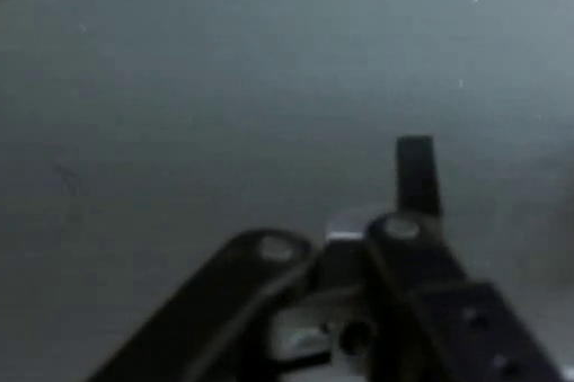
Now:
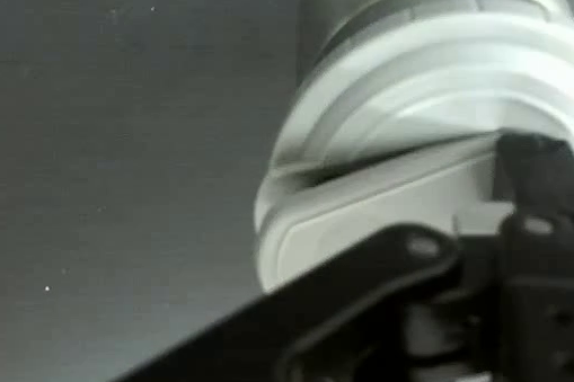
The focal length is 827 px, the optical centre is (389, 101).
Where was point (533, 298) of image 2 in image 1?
on the gripper
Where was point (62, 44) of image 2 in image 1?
hidden
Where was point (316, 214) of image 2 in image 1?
out of view
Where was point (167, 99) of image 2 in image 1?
hidden
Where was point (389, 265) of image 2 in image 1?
on the gripper
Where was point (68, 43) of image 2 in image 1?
hidden
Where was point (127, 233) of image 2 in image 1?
out of view
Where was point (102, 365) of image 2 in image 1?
out of view
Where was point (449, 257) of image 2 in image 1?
on the gripper
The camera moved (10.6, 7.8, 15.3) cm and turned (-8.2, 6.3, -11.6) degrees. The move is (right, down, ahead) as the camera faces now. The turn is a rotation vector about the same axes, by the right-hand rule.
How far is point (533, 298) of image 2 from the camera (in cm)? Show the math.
In image 1: it moves with the camera, so can't triangulate
Depth: about 10.1 cm
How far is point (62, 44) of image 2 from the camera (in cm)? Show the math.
In image 1: hidden, so can't triangulate
Depth: about 41.2 cm
